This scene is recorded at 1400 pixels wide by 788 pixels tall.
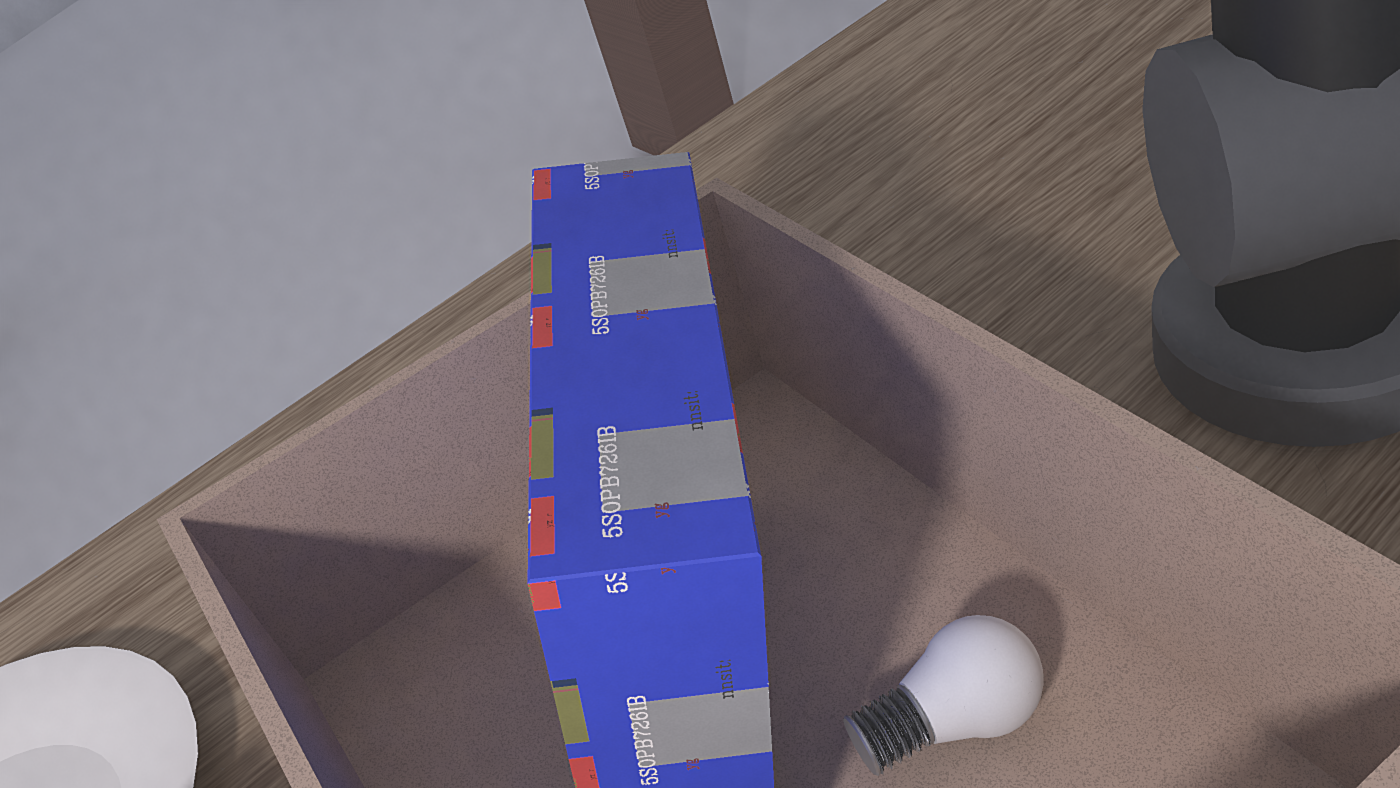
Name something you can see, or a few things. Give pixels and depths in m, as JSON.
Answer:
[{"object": "bulb", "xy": [953, 693], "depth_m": 0.476}]

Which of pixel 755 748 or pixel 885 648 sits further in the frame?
pixel 885 648

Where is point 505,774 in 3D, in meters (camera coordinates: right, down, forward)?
(-0.083, 0.162, 0.545)

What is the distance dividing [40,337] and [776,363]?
81.60 inches

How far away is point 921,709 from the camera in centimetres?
47.8

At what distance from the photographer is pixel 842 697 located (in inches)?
20.91

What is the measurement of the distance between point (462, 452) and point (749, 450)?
0.477ft

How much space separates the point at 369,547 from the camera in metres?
0.60

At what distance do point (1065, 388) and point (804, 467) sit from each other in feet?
0.63

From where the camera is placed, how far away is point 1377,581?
377 millimetres

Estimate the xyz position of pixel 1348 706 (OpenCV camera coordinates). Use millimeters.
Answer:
(215, 104, 424)

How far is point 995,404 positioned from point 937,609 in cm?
10.0

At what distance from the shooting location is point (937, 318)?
511mm

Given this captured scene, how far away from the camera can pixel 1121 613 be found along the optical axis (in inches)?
20.37

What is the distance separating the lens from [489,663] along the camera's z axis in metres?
0.59

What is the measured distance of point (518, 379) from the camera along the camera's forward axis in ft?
1.99

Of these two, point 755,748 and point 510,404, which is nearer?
point 755,748

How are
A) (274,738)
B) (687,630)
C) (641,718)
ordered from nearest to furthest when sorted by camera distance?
(687,630) → (641,718) → (274,738)
